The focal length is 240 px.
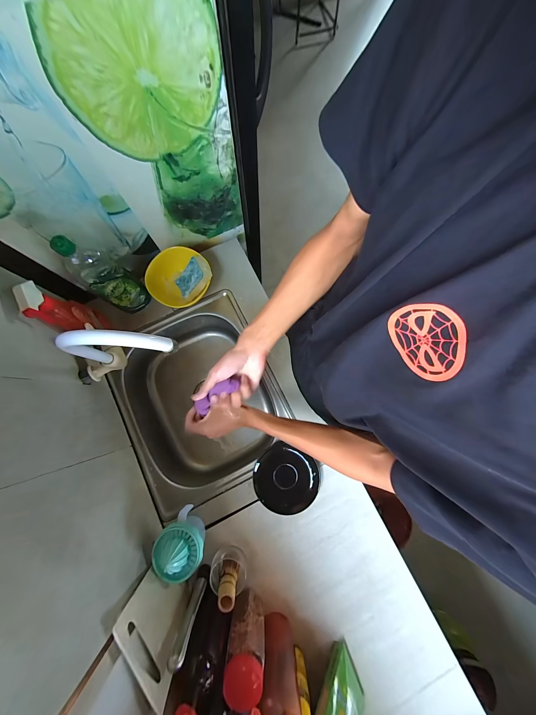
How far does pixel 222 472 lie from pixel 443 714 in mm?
703

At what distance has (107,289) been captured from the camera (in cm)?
52.8

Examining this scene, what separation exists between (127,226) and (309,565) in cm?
89.7

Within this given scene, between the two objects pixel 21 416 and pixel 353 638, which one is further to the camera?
pixel 353 638

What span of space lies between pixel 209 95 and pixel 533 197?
0.504m

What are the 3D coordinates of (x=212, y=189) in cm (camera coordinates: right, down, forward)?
(-13.1, -39.8, 56.9)

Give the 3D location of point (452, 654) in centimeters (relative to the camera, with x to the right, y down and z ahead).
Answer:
(40.9, 66.0, 53.4)

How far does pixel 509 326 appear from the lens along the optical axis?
16.1 cm

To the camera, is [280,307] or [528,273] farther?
[280,307]

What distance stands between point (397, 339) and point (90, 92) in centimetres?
53.2

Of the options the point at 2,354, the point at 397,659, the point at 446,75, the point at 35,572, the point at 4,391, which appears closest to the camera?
the point at 446,75

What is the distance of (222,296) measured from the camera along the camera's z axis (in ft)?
2.211

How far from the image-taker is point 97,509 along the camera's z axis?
43.3cm

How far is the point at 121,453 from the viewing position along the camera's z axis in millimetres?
558

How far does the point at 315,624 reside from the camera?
0.543 m

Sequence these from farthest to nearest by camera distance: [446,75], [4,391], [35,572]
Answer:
[4,391], [35,572], [446,75]

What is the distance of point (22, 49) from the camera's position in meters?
0.284

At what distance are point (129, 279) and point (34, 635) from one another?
580mm

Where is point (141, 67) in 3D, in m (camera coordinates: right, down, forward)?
(-0.179, -0.409, 0.339)

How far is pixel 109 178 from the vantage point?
1.479 ft

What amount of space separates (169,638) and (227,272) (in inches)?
30.96

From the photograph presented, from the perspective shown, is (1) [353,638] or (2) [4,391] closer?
(2) [4,391]

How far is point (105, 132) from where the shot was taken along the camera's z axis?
1.269ft
